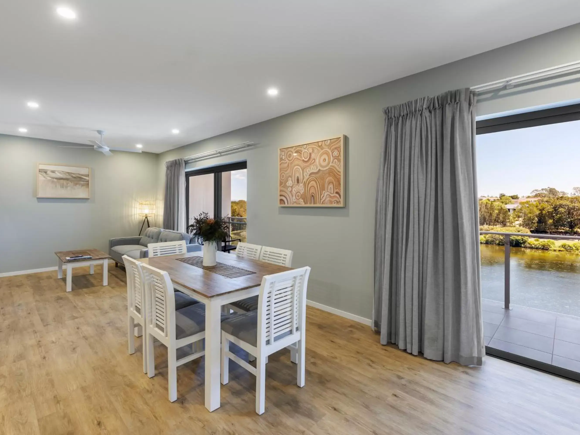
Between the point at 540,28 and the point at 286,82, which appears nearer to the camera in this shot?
the point at 540,28

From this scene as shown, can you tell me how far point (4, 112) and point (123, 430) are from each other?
451 cm

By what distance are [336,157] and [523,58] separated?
1.79 metres

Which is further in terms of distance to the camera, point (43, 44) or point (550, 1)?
point (43, 44)

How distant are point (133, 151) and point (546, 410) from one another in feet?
20.2

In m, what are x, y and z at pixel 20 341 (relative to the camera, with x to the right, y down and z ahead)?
(-2.62, 1.20, 2.80)

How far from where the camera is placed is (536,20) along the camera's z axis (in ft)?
6.89

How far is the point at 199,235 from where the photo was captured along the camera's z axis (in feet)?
8.99

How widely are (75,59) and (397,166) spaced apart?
3.07m

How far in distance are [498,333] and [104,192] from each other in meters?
7.05

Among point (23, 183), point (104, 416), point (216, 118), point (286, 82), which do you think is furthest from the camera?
point (23, 183)

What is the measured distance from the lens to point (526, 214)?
8.77 ft

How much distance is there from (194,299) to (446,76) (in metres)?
3.04

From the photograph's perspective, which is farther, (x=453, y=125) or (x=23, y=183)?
(x=23, y=183)

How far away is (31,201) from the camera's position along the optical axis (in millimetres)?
5416

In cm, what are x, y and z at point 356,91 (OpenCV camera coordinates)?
(74, -142, 336)

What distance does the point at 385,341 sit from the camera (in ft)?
9.35

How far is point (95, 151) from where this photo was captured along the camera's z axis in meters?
6.05

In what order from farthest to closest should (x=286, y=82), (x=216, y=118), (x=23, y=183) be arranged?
1. (x=23, y=183)
2. (x=216, y=118)
3. (x=286, y=82)

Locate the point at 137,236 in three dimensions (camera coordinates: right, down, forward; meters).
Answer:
(-3.39, 0.42, 6.49)

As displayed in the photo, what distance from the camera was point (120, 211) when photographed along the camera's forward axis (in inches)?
256

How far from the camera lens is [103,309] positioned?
3675mm

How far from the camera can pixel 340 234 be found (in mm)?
3557
